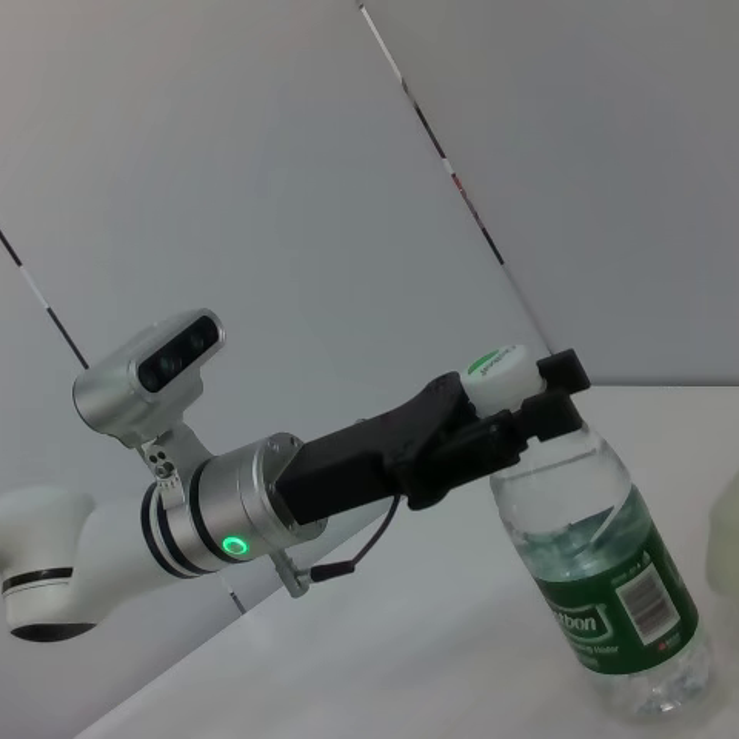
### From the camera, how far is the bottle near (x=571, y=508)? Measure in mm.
397 mm.

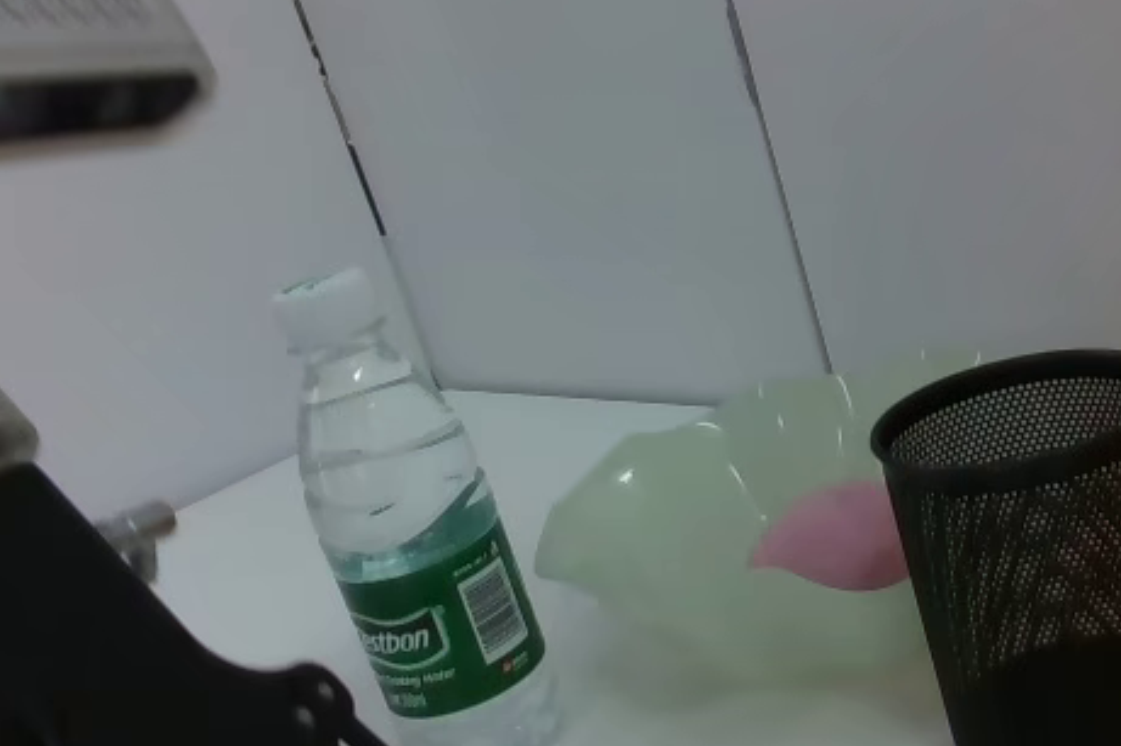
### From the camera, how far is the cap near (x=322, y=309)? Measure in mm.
472 mm.

